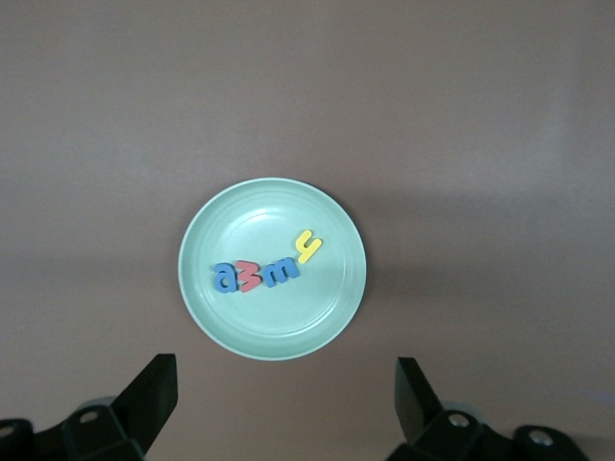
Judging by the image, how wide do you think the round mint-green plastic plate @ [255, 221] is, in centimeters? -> 19.8 cm
